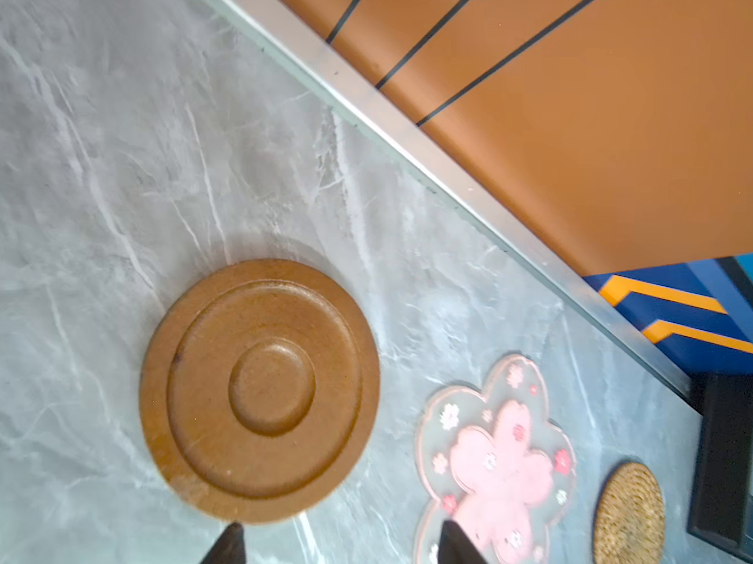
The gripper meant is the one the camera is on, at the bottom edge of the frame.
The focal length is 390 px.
Prompt: lateral offset of the brown wooden disc from the end effector's fingertips. Use cm. Digits only. Use signs: + is left.
Response: 3.6

Prompt: How far to go forward till I'm level with the brown wooden disc in cm? Digits only.
Response: 8.3

